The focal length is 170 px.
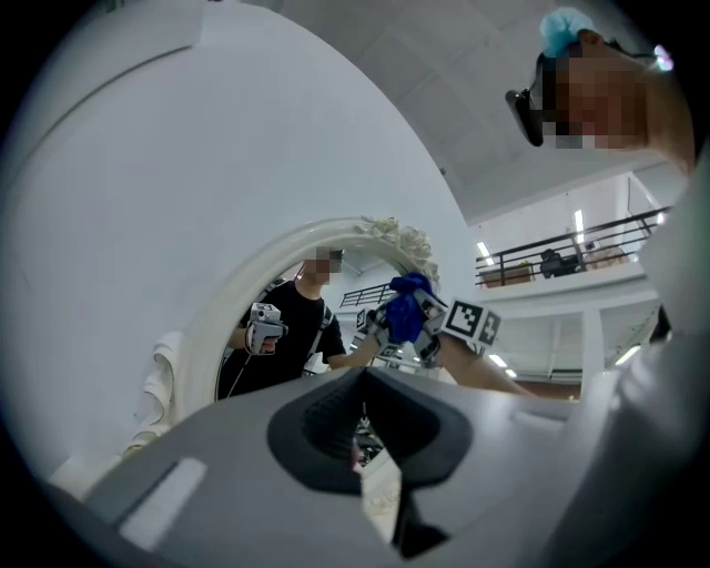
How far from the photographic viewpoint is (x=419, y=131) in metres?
2.939

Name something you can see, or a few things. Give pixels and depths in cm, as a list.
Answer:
- carved flowers (401, 235): 36.3 cm
- cloth (407, 311): 36.5 cm

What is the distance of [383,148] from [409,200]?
0.688 ft

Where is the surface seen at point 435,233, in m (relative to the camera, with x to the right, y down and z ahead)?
(0.272, -0.178, 0.554)

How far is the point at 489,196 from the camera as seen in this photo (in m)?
3.083

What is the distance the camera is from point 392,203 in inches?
16.70

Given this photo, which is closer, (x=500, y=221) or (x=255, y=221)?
(x=255, y=221)

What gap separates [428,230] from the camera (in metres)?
0.524

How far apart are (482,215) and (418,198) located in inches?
165.51

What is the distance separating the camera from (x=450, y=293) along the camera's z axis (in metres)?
0.556

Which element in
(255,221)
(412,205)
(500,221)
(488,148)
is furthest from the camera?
(500,221)

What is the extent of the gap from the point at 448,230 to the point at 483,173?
161.75 inches

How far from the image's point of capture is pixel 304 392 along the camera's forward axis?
2.78 inches

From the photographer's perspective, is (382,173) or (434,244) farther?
(434,244)

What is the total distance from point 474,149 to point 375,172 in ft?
13.965

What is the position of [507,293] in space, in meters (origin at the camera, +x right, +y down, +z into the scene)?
(2.206, 0.151, 2.009)

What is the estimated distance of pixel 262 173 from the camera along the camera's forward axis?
0.246 meters

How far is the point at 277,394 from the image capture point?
66 mm
